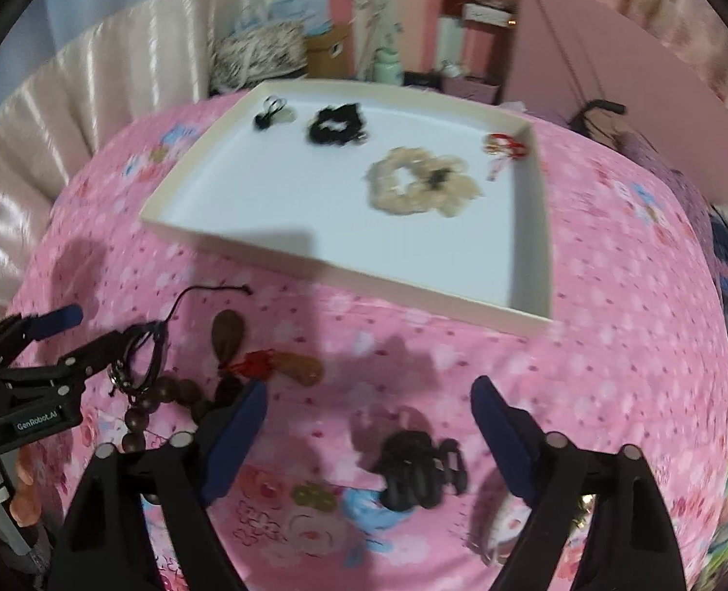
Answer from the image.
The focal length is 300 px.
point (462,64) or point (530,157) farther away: Point (462,64).
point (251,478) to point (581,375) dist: 23.0 cm.
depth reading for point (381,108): 29.6 cm.
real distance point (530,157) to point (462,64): 87.7 cm.
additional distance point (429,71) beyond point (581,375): 67.8 cm.
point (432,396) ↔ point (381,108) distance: 30.5 cm.
